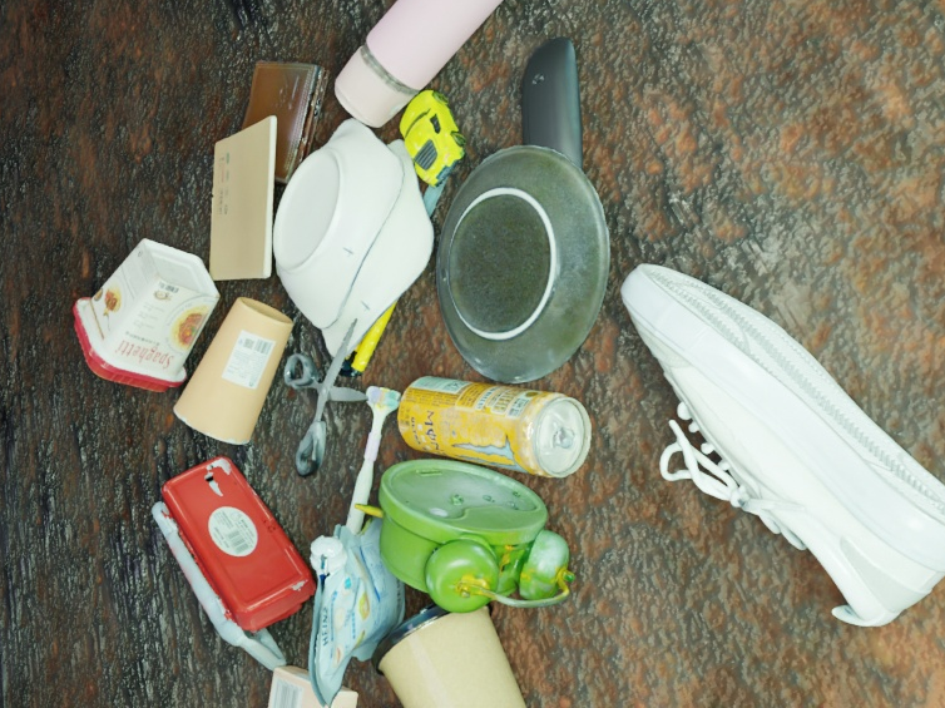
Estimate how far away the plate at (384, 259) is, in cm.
99.5
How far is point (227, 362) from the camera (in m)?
1.043
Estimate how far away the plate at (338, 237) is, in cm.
98.4
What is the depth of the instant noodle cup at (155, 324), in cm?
119.3
